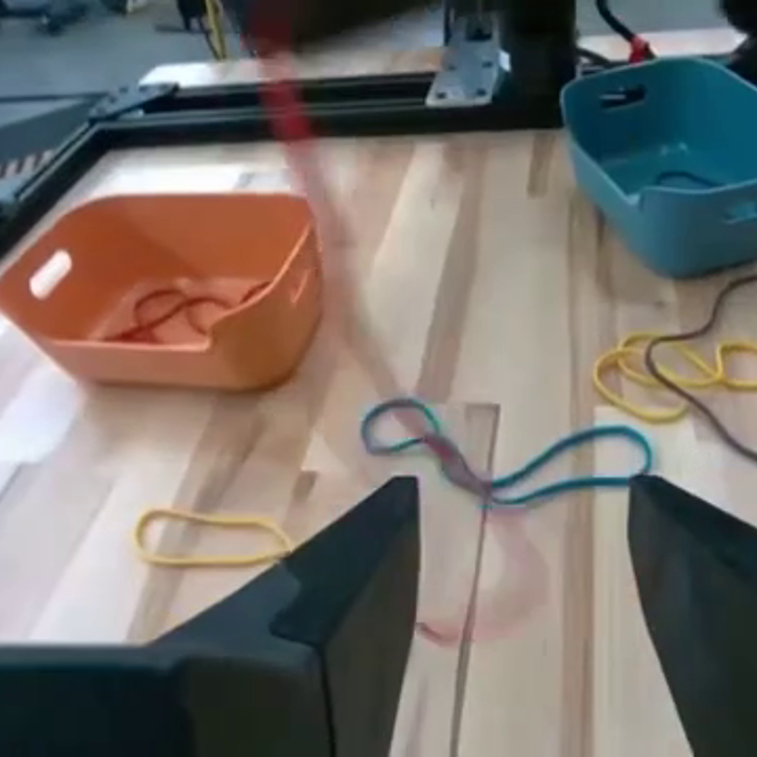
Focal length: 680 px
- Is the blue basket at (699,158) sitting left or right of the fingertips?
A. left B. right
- B
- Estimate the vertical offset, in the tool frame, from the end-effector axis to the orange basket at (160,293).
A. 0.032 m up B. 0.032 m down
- B
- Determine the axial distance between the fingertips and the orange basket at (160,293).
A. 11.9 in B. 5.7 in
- A
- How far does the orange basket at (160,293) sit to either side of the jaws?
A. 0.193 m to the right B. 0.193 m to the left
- B
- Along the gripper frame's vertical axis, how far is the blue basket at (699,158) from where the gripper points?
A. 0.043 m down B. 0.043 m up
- B
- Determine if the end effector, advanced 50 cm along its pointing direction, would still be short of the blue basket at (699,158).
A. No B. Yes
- A
